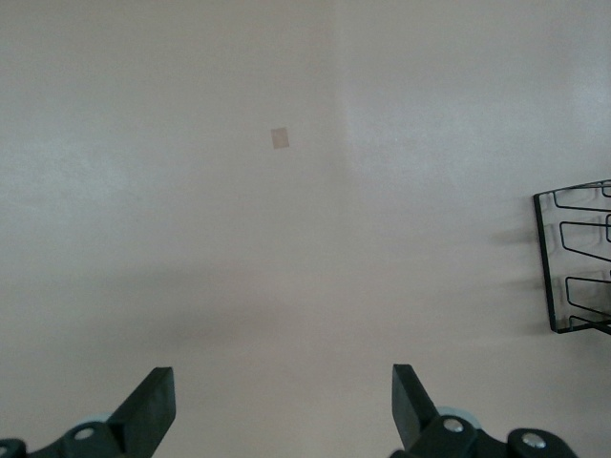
- Give me the range from the camera to the holder at (572, 259). (in centimetres) Round it. Format: JSON
- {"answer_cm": 58}
- Distance of the spot at (458, 93) from the lens? (in centimetres) Round it. Format: JSON
- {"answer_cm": 56}
- What's the spatial distance between the spot at (440, 130) and the holder at (572, 259)? (in centimetres) Round it. Format: JSON
- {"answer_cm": 30}
- What's the depth of the spot at (297, 284) in this frame? (in centimetres) Round it. Format: JSON
- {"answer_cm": 58}
- how far away is the spot at (387, 114) from the camera in this shot
(in centimetres) Round it. Format: JSON
- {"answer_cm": 56}
